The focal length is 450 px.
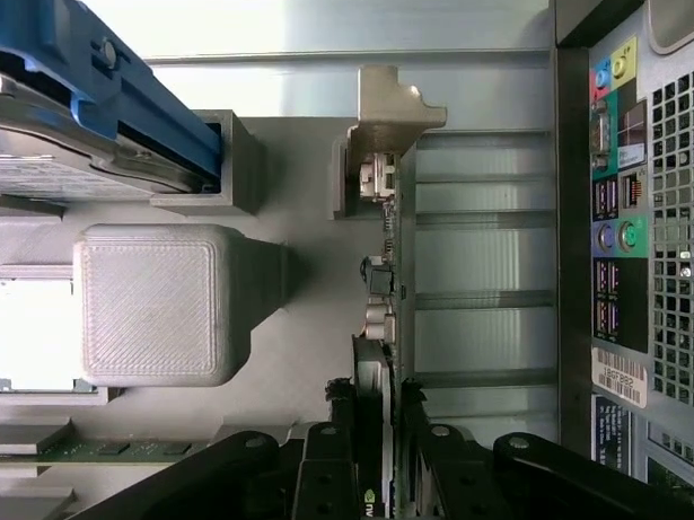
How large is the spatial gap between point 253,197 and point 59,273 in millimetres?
96

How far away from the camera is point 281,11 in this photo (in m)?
0.220

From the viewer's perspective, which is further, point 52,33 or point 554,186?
point 554,186

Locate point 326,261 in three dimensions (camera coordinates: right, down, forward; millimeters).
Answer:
(-10, 1, 216)

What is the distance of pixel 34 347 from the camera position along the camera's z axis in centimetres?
20.0

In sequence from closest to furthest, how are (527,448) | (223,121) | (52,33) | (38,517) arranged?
(52,33) → (527,448) → (223,121) → (38,517)

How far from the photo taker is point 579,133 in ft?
0.670

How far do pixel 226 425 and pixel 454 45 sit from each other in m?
0.217

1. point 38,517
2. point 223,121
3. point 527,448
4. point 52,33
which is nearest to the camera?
point 52,33

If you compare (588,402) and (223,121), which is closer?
(223,121)

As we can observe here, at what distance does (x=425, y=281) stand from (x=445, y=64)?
10.7cm

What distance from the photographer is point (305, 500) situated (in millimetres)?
76

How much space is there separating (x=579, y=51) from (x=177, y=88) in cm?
19.2

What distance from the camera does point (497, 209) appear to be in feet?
0.722

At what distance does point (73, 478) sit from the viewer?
0.706ft

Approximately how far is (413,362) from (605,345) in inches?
3.39

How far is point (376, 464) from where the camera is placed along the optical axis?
132 millimetres

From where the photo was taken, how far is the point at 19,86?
76 millimetres

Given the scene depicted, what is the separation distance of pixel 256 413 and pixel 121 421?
6.7 cm

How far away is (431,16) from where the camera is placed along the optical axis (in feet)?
0.716

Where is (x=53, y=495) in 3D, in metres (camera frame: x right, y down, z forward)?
(-0.144, 0.116, 0.213)

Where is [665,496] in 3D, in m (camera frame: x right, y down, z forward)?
(0.058, 0.043, 0.079)

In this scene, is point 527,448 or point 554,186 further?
point 554,186
